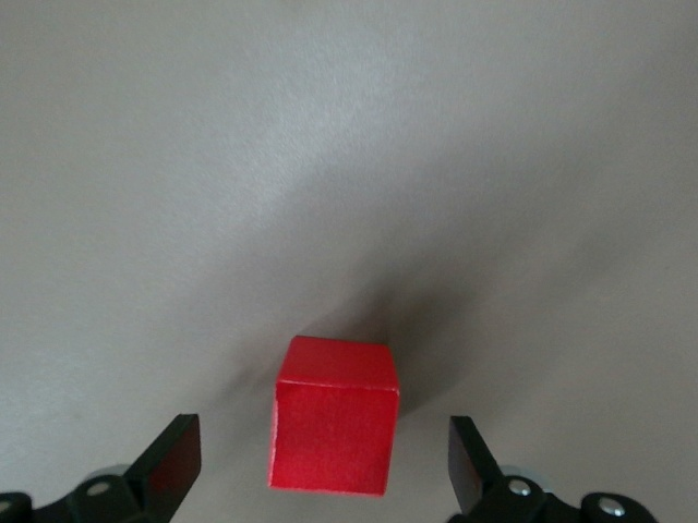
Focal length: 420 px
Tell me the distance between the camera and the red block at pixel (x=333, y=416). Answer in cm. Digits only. 15.1
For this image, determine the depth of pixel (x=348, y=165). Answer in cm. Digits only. 19.1
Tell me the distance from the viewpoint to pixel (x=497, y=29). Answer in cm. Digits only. 18.3
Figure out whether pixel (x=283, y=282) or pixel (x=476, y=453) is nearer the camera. pixel (x=476, y=453)
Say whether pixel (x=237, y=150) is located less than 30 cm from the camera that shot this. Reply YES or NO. YES
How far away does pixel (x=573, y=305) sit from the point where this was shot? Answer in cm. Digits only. 20.5
